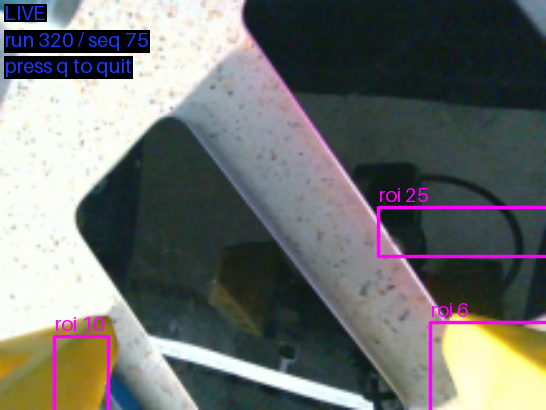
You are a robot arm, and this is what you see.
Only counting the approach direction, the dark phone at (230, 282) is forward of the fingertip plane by 3.4 centimeters.
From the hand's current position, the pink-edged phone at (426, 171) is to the right.
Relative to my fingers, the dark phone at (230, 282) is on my left.
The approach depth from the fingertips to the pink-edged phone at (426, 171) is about 3.4 centimeters.
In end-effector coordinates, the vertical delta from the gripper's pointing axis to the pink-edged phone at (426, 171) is 3.5 centimeters up.
